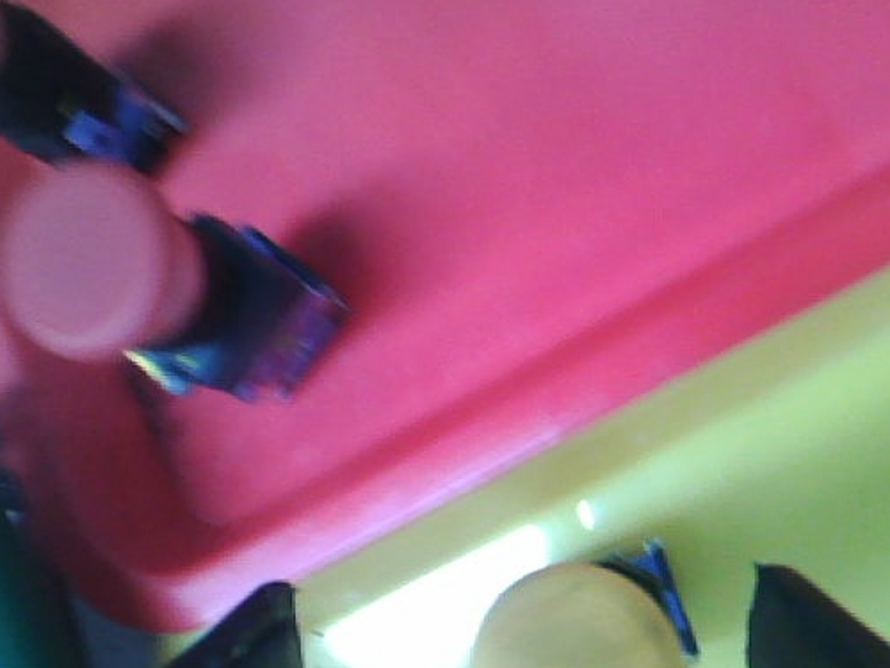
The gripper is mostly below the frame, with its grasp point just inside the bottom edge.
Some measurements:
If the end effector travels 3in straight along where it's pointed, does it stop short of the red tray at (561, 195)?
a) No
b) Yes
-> b
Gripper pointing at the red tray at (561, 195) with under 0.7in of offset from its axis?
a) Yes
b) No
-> b
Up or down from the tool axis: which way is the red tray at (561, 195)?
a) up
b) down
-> a
